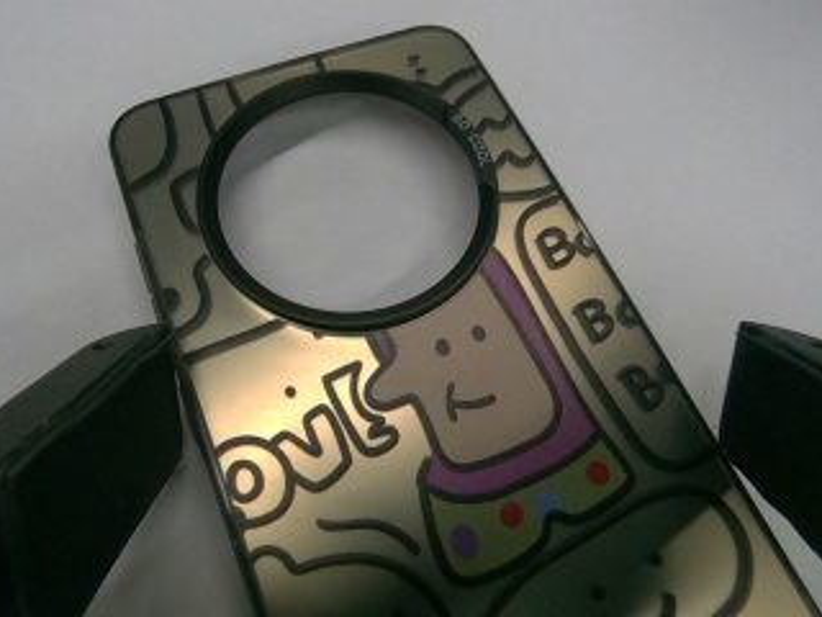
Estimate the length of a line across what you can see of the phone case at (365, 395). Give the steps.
Real span ≈ 7.6 cm
Endpoints: (203, 450), (632, 307)
Span in pixels = sqrt((632 - 203)^2 + (450 - 307)^2) = 452 px
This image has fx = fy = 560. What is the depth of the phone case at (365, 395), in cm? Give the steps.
Distance = focal length * real span / span in pixels = 560 * 7.6 / 452 = 9.4 cm
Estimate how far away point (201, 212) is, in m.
0.102
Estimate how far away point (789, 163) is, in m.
0.130
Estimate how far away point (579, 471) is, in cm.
8.9
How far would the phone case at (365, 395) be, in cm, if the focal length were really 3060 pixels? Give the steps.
Distance = focal length * real span / span in pixels = 3060 * 7.6 / 452 = 51.5 cm
